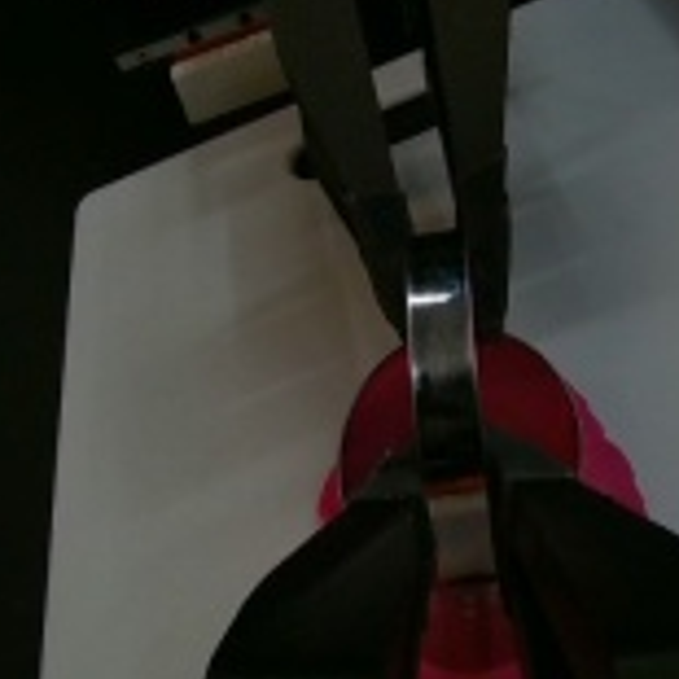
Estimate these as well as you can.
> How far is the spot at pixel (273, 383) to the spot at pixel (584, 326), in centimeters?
It's about 10.2 cm.
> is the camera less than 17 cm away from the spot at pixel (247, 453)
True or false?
False.
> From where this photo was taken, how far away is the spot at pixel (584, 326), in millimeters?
About 209 mm.
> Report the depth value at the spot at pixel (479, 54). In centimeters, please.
Somewhere near 18.1 cm.
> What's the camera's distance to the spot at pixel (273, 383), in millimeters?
233 mm.
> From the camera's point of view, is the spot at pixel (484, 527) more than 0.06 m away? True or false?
True.
